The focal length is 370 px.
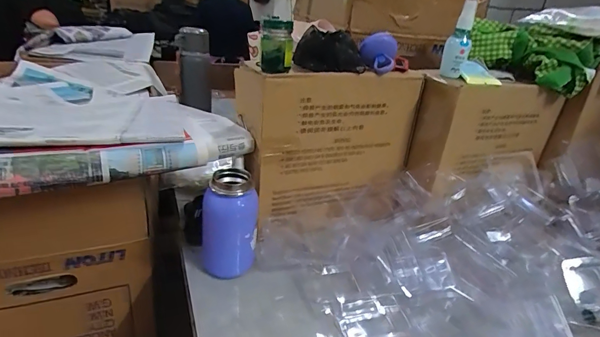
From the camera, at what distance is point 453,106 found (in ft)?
1.854

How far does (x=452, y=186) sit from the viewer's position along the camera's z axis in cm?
63.0

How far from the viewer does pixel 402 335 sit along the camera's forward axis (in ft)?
1.497

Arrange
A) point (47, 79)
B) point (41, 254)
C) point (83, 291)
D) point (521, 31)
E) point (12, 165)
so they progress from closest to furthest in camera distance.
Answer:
point (12, 165) < point (41, 254) < point (83, 291) < point (521, 31) < point (47, 79)

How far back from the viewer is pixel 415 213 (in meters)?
0.574

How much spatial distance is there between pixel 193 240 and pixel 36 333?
30.6 cm

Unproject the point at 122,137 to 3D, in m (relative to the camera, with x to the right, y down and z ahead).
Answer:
(-0.227, -0.040, 0.468)

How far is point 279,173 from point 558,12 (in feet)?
1.866

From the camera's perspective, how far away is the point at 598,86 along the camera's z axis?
0.649 metres

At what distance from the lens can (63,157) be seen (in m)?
0.425

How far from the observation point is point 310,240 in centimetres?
56.5

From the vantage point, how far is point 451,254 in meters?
0.541

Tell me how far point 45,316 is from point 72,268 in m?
0.102

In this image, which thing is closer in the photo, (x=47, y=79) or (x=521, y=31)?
(x=521, y=31)

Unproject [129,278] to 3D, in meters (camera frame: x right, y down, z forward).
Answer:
(-0.285, 0.184, 0.612)

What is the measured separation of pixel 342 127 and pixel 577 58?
413mm

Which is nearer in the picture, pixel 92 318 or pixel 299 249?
pixel 299 249

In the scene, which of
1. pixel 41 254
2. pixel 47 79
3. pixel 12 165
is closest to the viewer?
pixel 12 165

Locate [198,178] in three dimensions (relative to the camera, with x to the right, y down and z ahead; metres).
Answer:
(-0.201, 0.020, 0.729)

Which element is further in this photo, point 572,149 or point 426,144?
point 572,149

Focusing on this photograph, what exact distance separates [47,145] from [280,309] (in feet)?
1.140

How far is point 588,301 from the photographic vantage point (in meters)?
0.517

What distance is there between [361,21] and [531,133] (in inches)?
16.11
